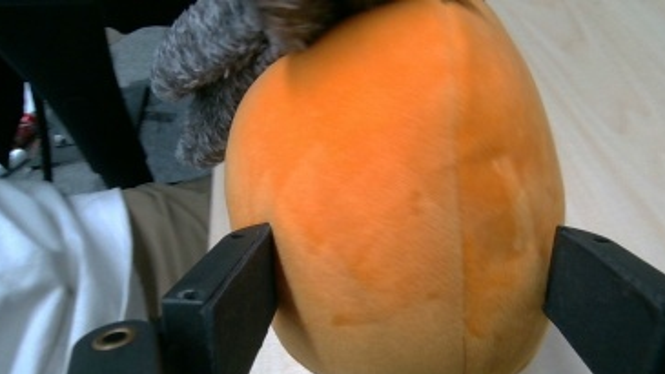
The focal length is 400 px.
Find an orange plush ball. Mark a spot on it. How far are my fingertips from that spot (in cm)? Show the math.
Where the fingertips would meet: pixel (404, 242), depth ≈ 11.2 cm
Orange plush ball: pixel (394, 165), depth ≈ 7.9 cm
Ahead = object depth - fingertip depth = 7.9 - 11.2 = -3.3 cm
Right of the fingertips ≈ -0.5 cm
Down from the fingertips ≈ -1.7 cm
Total distance = √(ahead² + right² + down²) = √((-3.3)² + (-0.5)² + (-1.7)²) = 3.7 cm
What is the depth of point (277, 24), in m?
0.109
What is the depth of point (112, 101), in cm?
39.9
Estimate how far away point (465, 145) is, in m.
0.090
